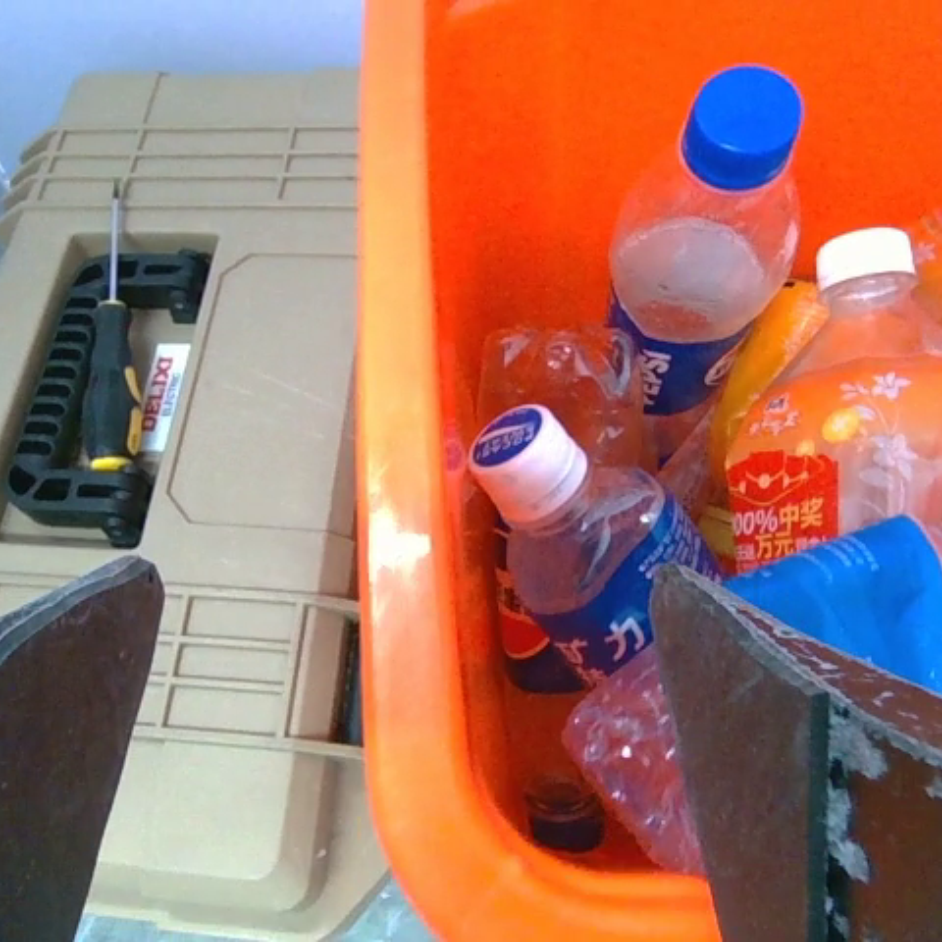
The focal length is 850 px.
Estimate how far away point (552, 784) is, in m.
0.322
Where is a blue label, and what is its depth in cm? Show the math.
Position in the image: (597, 632)
Edges: (563, 654), (698, 534)
Size in pixels = sqrt((698 - 563)^2 + (654 - 534)^2) = 181 px
Physical size: about 5.7 cm
Depth = focal length * physical size / size in pixels = 850 * 5.7 / 181 = 26.8 cm
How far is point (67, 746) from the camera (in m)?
0.112
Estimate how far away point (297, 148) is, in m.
0.445
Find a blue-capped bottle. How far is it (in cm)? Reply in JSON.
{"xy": [707, 214], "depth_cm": 25.8}
